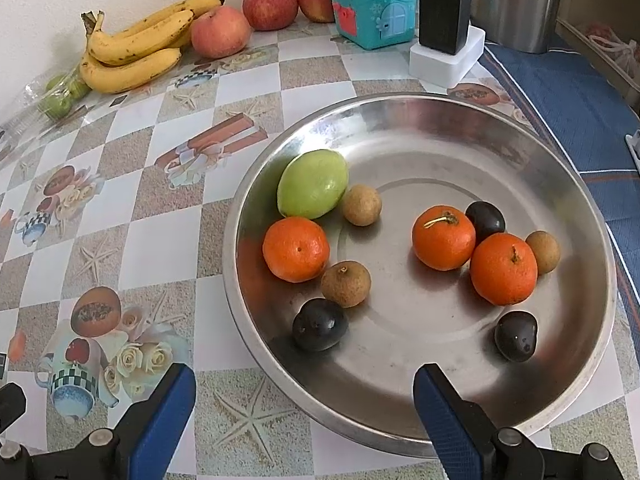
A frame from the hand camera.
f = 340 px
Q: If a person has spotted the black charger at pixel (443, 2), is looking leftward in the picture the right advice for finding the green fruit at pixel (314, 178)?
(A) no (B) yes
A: (B) yes
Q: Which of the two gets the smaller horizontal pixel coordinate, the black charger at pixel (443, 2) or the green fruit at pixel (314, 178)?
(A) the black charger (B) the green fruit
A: (B) the green fruit
